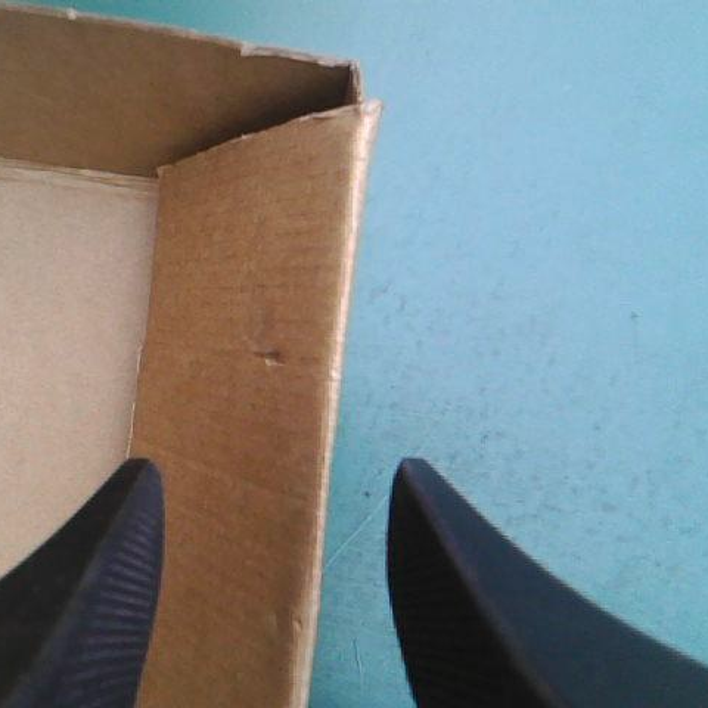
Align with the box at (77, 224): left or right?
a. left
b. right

a

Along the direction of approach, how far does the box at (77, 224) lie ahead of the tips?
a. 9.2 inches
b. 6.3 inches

b

